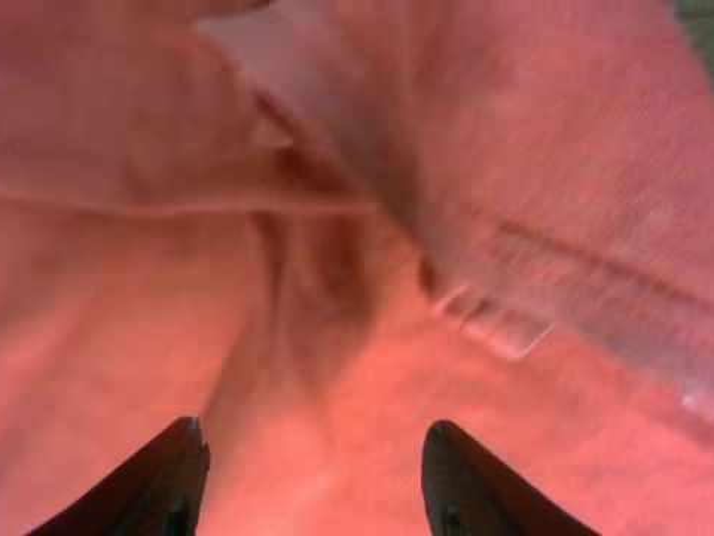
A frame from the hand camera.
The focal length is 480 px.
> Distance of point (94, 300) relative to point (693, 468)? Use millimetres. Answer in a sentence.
Going straight from point (693, 468) to point (94, 300) covers 174 mm.
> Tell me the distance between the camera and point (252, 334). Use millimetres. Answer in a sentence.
Judging by eye, point (252, 334) is 141 mm from the camera.
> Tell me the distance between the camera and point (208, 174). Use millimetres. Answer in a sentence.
From the viewpoint of this photo, point (208, 174) is 134 mm away.
